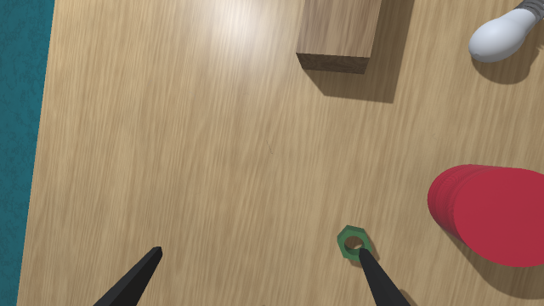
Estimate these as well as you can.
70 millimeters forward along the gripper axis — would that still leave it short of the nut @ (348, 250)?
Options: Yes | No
No
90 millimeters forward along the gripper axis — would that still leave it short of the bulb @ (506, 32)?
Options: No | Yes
No
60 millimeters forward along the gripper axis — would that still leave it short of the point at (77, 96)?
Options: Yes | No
Yes
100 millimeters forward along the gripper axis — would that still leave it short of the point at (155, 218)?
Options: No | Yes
No
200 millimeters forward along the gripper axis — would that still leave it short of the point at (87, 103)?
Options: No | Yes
No
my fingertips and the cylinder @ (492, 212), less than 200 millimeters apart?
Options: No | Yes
Yes
